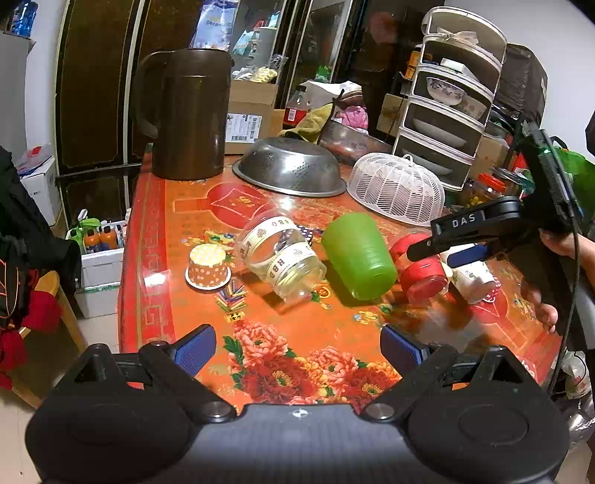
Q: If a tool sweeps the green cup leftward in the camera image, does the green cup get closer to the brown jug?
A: yes
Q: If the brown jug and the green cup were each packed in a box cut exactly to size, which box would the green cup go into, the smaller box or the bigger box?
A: the smaller box
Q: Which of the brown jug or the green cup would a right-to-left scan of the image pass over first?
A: the green cup
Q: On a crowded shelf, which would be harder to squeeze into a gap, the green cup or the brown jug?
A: the brown jug
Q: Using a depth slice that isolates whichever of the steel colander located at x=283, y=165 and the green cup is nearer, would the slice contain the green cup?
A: yes
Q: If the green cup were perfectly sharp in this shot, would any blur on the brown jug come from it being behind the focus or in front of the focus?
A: behind the focus
